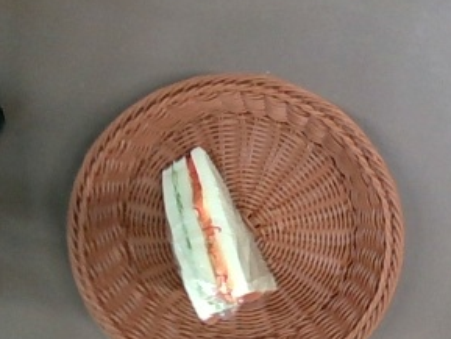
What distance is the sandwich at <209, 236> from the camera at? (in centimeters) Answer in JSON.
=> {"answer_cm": 48.8}
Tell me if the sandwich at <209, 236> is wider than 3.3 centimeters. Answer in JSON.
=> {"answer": true}
